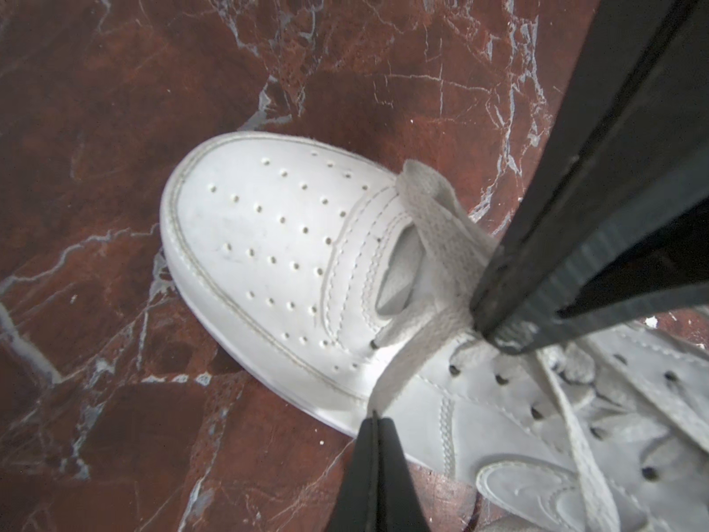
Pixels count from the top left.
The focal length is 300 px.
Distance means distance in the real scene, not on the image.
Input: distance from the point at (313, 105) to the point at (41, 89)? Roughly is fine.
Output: 118mm
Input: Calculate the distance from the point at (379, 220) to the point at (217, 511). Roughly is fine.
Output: 144mm
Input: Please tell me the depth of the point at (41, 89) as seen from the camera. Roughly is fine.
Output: 143mm
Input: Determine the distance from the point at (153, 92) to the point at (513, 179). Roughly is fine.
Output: 196mm
